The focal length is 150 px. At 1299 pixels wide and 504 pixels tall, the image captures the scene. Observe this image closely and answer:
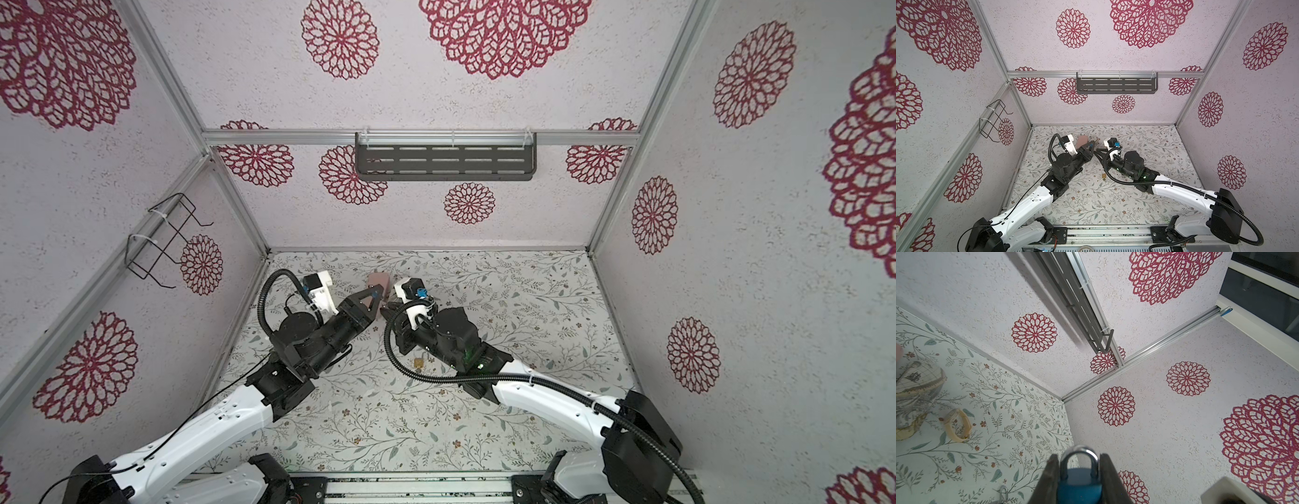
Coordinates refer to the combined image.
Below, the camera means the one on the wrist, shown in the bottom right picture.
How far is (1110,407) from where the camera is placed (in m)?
0.845

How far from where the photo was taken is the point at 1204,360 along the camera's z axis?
0.757 meters

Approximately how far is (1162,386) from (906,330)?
917 mm

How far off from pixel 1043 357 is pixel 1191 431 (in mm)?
704

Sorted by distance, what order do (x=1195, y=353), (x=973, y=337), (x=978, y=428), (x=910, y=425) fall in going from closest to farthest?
(x=910, y=425) → (x=978, y=428) → (x=973, y=337) → (x=1195, y=353)

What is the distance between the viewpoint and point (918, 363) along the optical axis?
10.34 inches

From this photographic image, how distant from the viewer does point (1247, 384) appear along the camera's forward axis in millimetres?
667

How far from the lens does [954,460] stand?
10.83 inches

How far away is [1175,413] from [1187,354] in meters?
0.287

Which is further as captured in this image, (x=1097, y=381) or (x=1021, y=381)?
(x=1097, y=381)

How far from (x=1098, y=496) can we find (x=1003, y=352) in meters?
0.641

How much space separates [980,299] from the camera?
1.322 ft

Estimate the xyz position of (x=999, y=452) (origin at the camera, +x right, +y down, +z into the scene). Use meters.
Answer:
(-0.265, 0.188, 0.374)

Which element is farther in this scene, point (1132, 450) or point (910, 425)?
point (1132, 450)

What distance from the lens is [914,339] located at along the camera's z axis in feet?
0.983

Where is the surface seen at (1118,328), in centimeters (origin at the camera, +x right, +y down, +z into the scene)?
(8.6, -20.9, 68.4)

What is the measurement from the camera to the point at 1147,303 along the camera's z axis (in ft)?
2.083
